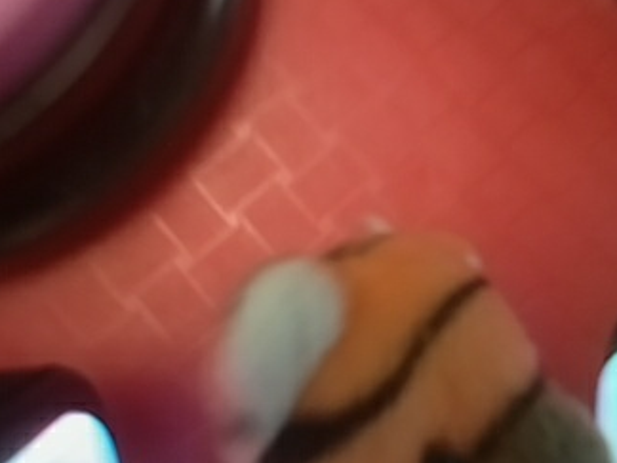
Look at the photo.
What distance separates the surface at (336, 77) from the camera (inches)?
3.3in

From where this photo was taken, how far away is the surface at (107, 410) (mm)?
81mm

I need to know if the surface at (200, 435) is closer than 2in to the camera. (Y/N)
N

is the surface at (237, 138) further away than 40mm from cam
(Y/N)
Y

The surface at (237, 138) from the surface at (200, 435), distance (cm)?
3.8cm

